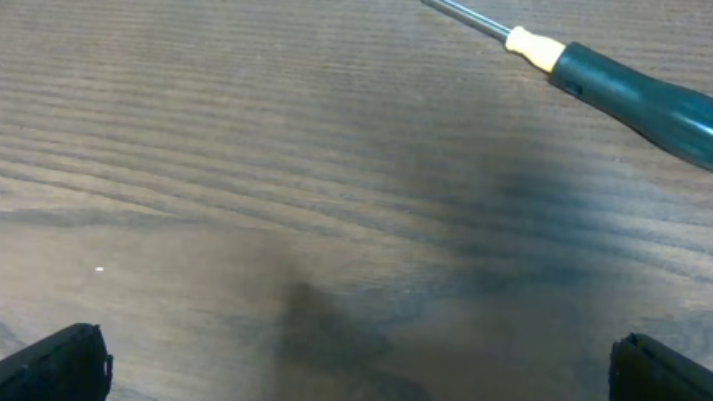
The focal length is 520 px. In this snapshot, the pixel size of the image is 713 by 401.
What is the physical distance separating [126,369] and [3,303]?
0.204ft

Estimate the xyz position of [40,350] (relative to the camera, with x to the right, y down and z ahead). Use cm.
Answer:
(-4.8, 2.3, 8.0)

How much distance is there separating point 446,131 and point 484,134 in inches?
0.59

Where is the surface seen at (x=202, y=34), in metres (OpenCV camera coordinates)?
(-0.075, -0.081, 0.250)

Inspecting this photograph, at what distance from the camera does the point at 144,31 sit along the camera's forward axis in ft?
0.842

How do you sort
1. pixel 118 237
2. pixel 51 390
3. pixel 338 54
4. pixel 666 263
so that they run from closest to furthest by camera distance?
pixel 51 390 → pixel 666 263 → pixel 118 237 → pixel 338 54

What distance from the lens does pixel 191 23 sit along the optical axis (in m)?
0.254

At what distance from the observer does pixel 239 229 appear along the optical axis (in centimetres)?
20.2

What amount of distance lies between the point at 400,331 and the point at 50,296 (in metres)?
0.136

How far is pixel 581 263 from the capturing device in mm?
177

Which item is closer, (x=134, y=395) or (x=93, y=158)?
(x=134, y=395)

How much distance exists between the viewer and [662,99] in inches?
7.14

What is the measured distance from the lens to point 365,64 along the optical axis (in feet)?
0.746

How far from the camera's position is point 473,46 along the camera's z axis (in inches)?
8.78

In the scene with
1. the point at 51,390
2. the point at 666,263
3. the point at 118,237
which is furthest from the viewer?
the point at 118,237

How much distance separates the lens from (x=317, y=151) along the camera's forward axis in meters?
0.212

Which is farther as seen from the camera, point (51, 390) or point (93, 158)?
point (93, 158)

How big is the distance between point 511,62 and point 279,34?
0.108 metres

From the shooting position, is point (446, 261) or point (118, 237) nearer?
point (446, 261)

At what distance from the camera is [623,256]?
0.176m

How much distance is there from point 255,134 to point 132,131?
2.28 inches

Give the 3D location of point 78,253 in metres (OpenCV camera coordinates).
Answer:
(-0.111, 0.021, 0.207)

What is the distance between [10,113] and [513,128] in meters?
0.232
